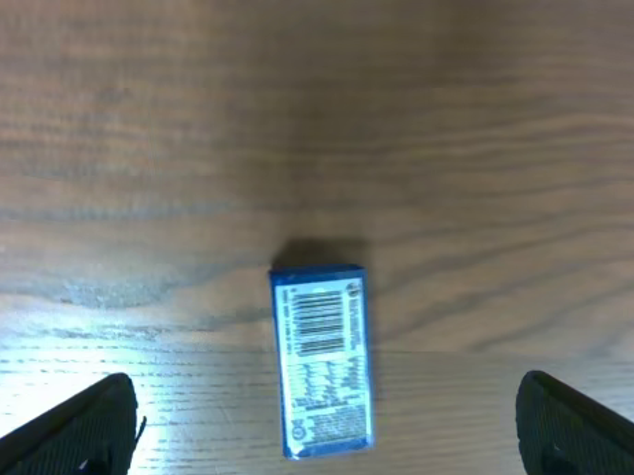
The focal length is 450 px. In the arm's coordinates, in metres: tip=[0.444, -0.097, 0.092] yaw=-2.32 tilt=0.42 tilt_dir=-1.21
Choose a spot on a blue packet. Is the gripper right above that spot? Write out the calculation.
Blue packet: at (319, 293)
Where the gripper would land: (279, 322)
Gap right in the image ≈ 0.015 m
Gap up in the image ≈ 0.011 m
Image right, in the arm's axes = (cos(yaw), sin(yaw)) = (cos(-2.32), sin(-2.32)) = (-0.681, -0.732)
Image up, in the arm's axes = (-sin(yaw), cos(yaw)) = (0.732, -0.681)
Move = gap right × image right + gap up × image up = 0.015 × (-0.681, -0.732) + 0.011 × (0.732, -0.681) = (-0.002, -0.018) m
Goal = tip + move = (0.444, -0.097) + (-0.002, -0.018) = (0.442, -0.115) m
Length of the move = √((-0.002)² + (-0.018)²) = 0.018 m
Lined up (within 0.02 m)? 0.018 < 0.02, so yes
